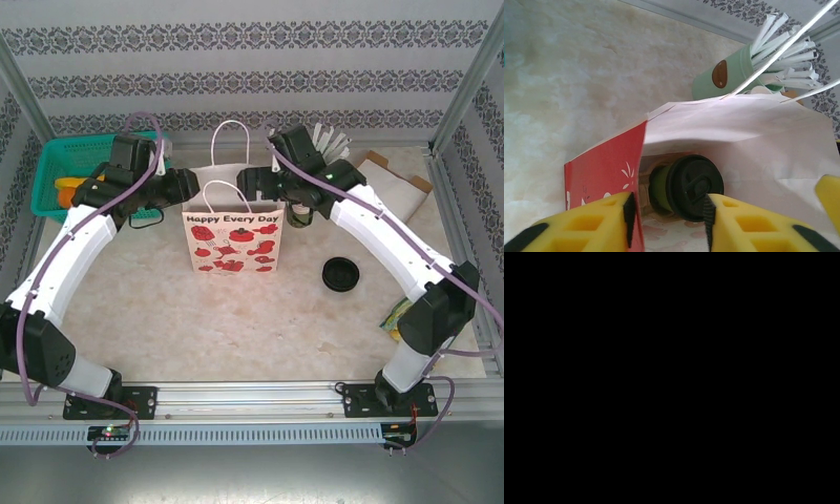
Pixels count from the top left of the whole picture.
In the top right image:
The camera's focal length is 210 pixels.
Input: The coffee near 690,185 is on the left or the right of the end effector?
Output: right
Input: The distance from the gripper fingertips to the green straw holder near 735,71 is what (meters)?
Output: 0.327 meters
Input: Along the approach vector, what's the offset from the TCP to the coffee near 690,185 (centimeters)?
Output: 13.3 centimeters
